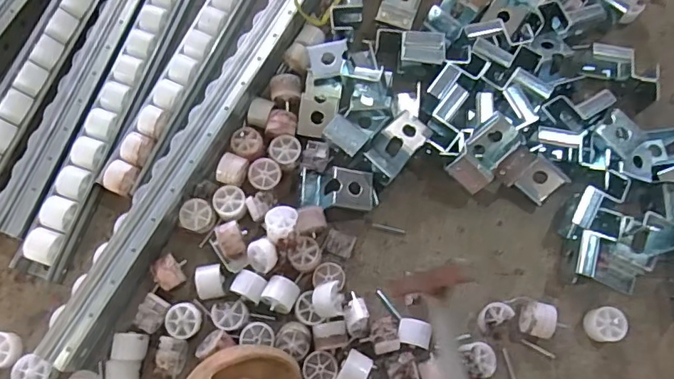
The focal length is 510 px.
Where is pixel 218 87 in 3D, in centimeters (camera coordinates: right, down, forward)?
(-13.5, -11.6, 58.5)

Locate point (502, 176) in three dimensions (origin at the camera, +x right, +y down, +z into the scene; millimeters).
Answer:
(182, -14, 564)

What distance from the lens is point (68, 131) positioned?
563 mm

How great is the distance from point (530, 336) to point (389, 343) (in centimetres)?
15.8

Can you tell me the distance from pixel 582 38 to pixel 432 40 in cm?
20.5

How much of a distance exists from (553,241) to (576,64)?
0.739 ft

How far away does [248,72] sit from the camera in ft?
1.935

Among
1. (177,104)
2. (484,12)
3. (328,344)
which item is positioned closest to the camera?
(328,344)

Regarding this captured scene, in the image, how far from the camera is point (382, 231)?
0.584 metres

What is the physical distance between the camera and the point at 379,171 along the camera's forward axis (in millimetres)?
584

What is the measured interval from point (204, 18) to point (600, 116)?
48.0cm

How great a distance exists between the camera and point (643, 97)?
61.5 cm

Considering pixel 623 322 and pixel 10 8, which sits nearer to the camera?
pixel 623 322

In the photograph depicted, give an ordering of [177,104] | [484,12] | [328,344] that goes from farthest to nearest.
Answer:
1. [484,12]
2. [177,104]
3. [328,344]

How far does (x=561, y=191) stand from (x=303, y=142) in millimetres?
301

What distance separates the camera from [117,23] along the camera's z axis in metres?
0.605

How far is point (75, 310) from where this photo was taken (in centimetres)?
50.8

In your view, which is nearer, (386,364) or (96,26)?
(386,364)

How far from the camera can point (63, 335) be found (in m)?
0.500

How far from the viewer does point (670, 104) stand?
643 mm

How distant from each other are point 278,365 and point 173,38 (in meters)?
0.400

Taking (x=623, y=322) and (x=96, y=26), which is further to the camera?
(x=96, y=26)

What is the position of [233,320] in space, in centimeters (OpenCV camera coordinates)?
(-10.6, 13.4, 52.6)
